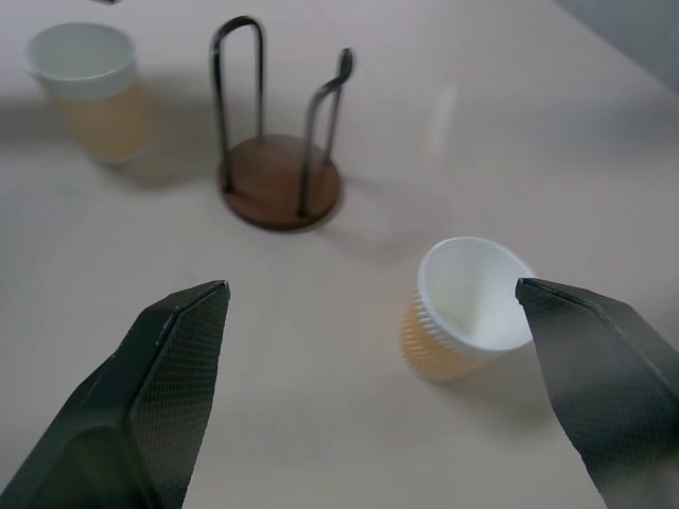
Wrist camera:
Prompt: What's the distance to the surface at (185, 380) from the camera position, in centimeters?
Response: 7.4 centimeters, roughly.

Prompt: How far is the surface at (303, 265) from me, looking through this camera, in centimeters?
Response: Approximately 32.0 centimeters.

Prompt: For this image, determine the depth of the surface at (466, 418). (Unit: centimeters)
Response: The camera is 27.2 centimeters from the surface at (466, 418).

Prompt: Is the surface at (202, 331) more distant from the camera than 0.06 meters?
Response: Yes.

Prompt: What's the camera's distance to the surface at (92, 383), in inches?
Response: Its depth is about 2.4 inches.

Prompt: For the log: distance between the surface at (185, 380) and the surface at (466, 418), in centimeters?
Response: It's about 24.3 centimeters.

